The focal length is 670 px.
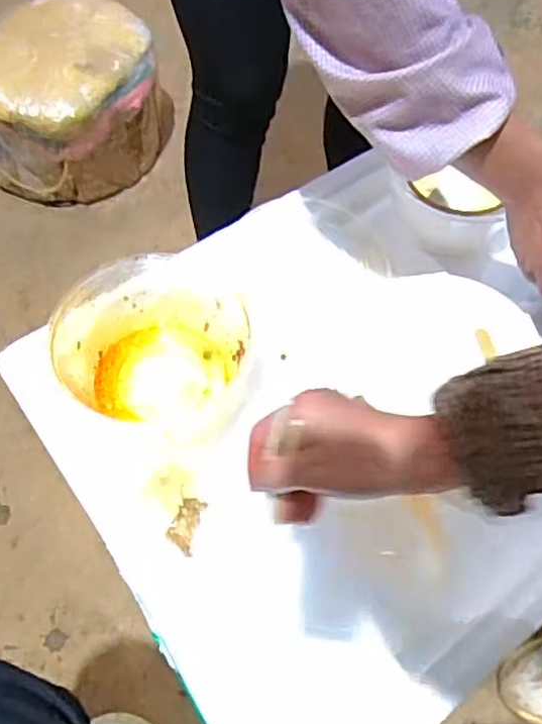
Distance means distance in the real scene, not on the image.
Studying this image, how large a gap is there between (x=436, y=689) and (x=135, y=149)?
3.635 feet

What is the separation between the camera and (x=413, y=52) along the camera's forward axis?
44.1cm

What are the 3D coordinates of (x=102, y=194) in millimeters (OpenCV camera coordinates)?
(-330, -328, 1290)

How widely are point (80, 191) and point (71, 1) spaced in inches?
13.07

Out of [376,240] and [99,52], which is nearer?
[376,240]

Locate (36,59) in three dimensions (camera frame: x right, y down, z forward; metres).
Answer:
(-0.400, -0.518, 1.121)

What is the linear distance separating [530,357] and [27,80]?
3.466ft

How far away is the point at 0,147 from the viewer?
1174 mm

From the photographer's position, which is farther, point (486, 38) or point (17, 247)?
point (17, 247)

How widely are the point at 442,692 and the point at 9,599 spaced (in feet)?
2.157

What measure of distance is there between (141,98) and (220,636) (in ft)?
3.207

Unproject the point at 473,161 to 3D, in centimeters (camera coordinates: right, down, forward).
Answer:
(15.7, -15.6, 51.7)

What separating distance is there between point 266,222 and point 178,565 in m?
0.360

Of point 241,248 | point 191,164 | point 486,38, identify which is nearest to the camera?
point 486,38

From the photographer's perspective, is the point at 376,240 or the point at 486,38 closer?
the point at 486,38

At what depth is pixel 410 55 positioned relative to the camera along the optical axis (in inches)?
17.40

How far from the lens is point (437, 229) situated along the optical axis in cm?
74.3

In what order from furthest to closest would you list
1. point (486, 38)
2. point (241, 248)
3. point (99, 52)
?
1. point (99, 52)
2. point (241, 248)
3. point (486, 38)

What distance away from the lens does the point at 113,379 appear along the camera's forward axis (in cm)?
61.2

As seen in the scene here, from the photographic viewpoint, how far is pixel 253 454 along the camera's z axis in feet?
1.302

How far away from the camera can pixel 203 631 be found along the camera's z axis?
0.530m

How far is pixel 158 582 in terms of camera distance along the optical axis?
21.40 inches

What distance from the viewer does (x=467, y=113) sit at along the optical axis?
474 mm
